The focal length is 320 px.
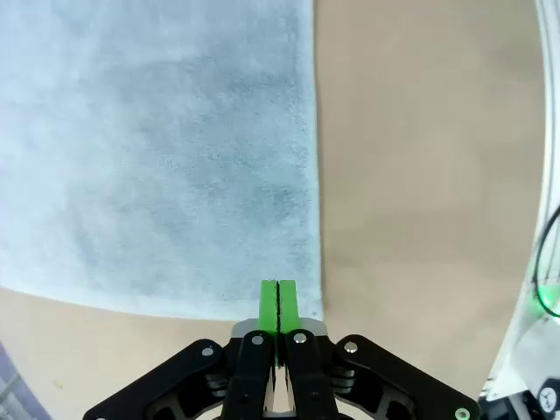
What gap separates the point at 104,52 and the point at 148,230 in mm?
123

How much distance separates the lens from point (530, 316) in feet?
1.119

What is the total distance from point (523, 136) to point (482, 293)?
0.114 m

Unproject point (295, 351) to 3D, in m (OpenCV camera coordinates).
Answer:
(0.006, 0.046, 0.101)

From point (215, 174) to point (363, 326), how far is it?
0.145 meters

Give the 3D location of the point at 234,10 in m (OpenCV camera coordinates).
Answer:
(-0.024, -0.114, 0.150)

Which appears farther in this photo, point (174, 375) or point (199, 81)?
point (199, 81)

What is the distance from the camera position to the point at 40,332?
26.4 cm

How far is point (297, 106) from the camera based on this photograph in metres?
0.166

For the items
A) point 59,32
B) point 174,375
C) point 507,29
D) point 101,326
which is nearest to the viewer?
point 174,375

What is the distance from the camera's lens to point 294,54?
156mm

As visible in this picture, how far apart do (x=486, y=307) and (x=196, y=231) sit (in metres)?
0.218

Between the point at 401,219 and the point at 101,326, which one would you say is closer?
the point at 401,219

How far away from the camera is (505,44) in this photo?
13.6 cm

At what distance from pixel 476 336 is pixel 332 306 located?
12.6 centimetres

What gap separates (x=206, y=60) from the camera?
16.1 centimetres

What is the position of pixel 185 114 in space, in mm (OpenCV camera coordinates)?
(-54, -59, 173)

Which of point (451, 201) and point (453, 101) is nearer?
point (453, 101)

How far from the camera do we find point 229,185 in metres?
0.186

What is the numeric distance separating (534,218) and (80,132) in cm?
31.8

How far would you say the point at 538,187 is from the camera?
0.163m

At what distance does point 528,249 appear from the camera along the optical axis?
0.178 metres

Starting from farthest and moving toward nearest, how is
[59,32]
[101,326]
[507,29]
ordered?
[101,326]
[59,32]
[507,29]
